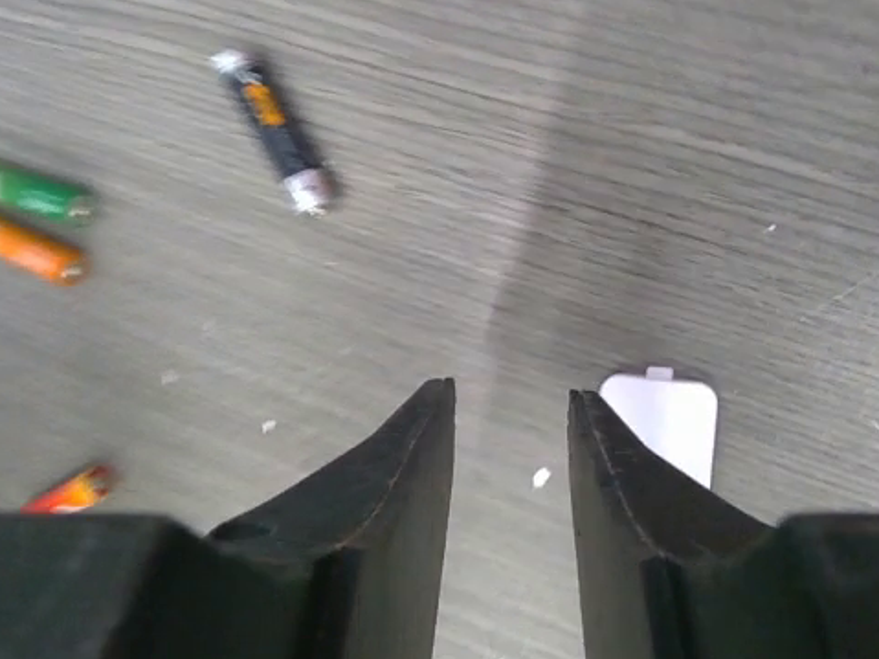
(1) What direction, left or right, puts the gripper in line with the orange battery @ 55,261?
Solution: left
(2) Is the green battery @ 8,186 on the gripper's right or left side?
Solution: left
(3) What's the along-axis gap between the gripper tips and the orange battery @ 55,261 (inches)?
Solution: 2.2 in
(4) how much further forward from the gripper tips to the green battery @ 8,186
In inches, please.
Solution: 2.7 in
